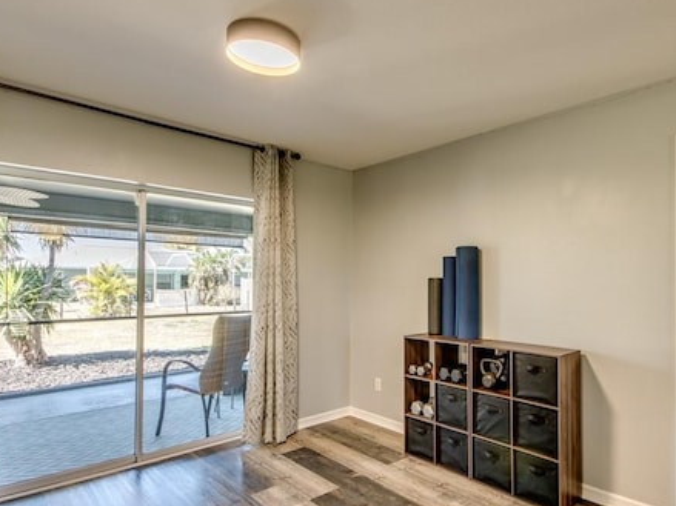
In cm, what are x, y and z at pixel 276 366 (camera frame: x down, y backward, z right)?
(95, -384, -50)

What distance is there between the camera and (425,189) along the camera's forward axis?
12.7ft

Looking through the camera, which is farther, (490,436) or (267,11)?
(490,436)

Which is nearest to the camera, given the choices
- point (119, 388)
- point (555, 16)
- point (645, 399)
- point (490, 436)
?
point (555, 16)

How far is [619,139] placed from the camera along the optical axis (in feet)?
8.47

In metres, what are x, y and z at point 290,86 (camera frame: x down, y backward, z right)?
(-0.98, -2.72, -0.27)

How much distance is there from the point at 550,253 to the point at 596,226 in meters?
0.35

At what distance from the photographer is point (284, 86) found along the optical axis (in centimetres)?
273

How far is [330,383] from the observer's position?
4380 mm

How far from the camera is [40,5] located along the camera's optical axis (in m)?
2.04

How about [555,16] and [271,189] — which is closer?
[555,16]

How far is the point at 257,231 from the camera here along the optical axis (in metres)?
3.88

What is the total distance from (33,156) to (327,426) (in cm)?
306

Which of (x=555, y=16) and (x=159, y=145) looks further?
(x=159, y=145)

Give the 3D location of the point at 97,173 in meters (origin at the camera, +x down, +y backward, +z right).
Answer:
(-0.54, -3.24, -1.60)

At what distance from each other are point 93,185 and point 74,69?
2.95ft

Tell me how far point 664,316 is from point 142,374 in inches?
138

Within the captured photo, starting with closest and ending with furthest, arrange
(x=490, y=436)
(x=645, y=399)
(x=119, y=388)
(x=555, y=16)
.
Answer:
(x=555, y=16), (x=645, y=399), (x=490, y=436), (x=119, y=388)

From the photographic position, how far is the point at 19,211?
3109 millimetres

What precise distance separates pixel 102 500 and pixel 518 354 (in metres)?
2.73

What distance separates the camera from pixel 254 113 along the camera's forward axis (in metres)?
3.19

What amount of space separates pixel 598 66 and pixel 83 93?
9.85ft

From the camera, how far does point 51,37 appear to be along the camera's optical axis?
7.58 ft
